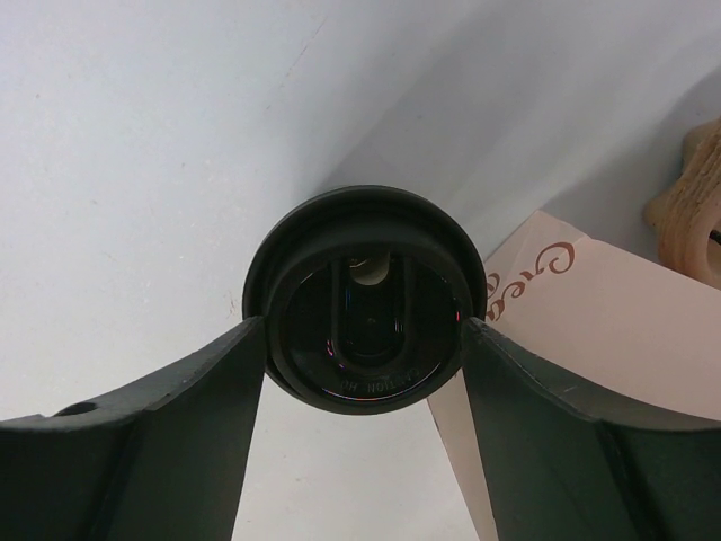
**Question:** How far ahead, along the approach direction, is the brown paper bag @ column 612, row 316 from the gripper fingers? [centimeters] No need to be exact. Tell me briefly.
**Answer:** 1 cm more.

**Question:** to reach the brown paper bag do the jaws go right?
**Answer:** yes

